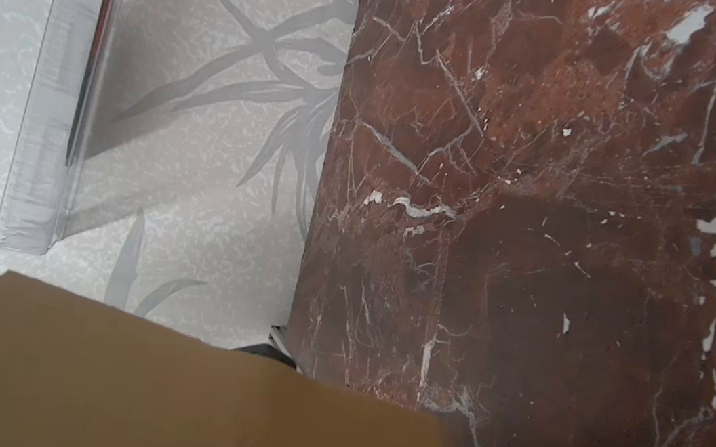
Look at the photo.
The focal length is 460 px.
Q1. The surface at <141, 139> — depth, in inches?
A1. approx. 28.1 in

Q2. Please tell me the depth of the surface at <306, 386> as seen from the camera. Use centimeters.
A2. approx. 15.0 cm

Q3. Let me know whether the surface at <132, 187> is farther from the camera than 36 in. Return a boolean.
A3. false

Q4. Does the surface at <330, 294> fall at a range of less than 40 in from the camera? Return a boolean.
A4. true

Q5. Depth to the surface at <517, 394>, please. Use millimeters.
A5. approx. 279 mm

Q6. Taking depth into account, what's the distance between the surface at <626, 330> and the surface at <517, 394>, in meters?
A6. approx. 0.082 m

